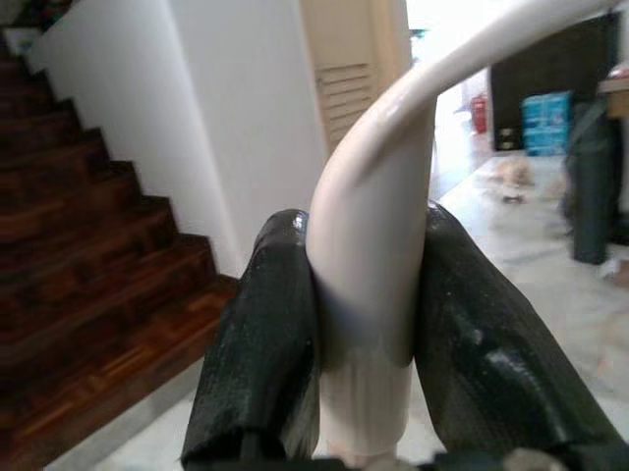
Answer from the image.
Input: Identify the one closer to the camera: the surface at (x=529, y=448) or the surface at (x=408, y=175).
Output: the surface at (x=408, y=175)
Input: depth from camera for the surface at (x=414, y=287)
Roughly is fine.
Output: approximately 7cm
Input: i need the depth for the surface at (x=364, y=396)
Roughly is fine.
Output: approximately 8cm
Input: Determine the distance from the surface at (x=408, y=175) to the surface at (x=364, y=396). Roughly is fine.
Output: approximately 5cm
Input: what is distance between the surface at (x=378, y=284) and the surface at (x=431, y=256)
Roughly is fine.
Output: approximately 1cm
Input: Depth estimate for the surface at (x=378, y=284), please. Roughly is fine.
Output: approximately 7cm
